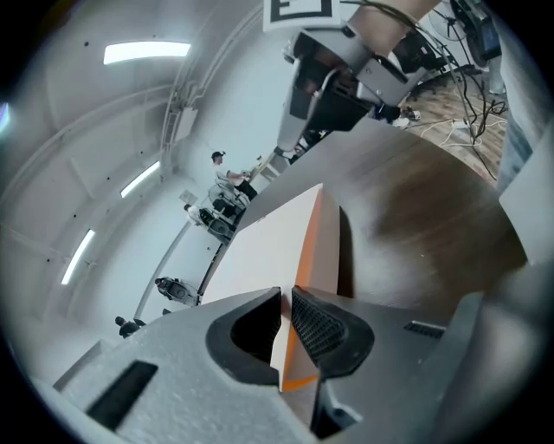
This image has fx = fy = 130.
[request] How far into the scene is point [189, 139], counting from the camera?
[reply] Roughly 3.0 metres.
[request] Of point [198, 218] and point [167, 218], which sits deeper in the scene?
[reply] Point [167, 218].
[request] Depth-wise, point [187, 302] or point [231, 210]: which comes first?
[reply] Point [187, 302].
